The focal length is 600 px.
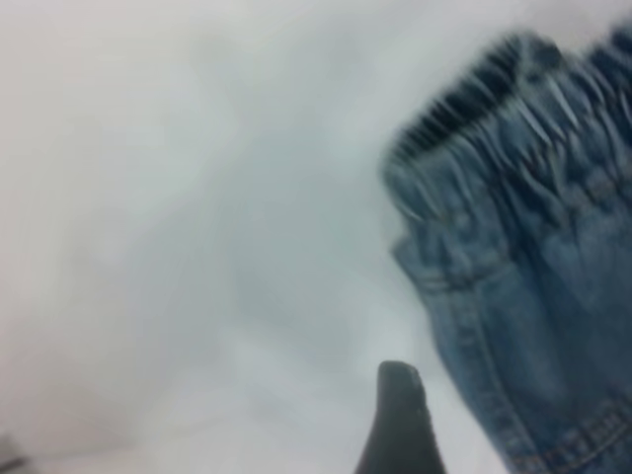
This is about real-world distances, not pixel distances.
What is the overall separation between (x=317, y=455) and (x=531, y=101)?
188mm

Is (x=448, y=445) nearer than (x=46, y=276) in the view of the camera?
Yes

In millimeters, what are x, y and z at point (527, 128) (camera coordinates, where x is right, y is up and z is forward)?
(89, 47, 247)

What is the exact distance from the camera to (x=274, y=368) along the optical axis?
0.298 meters

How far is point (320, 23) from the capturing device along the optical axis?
0.910ft

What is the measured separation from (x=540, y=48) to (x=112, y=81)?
0.210 m

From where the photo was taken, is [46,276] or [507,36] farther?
[46,276]

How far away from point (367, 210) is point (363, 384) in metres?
0.082

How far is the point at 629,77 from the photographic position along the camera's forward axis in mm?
234

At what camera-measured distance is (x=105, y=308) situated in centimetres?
33.0

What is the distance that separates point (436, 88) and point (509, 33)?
0.116 feet

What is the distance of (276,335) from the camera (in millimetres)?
296

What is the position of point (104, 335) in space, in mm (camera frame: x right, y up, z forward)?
(-113, -51, 331)

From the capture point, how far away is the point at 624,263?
23.5cm

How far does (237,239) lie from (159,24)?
0.380 feet

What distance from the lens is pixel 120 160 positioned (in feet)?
1.049

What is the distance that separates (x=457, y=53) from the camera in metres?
0.258

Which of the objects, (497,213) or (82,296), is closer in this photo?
(497,213)

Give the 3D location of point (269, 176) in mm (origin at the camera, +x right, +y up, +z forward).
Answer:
(-20, 32, 292)

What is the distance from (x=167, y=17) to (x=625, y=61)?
0.210 m

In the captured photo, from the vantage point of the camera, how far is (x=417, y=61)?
264 mm
